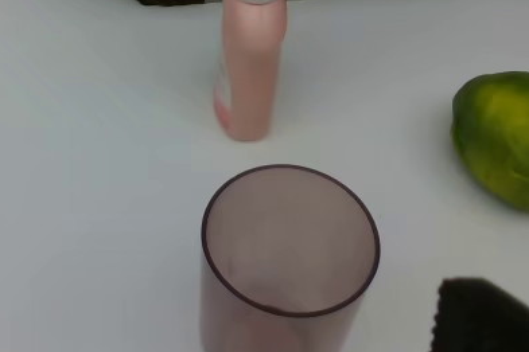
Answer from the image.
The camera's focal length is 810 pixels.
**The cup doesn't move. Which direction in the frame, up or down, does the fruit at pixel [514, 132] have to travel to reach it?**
down

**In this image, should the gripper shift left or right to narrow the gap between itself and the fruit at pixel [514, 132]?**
right

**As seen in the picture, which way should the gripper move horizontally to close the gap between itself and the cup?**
right

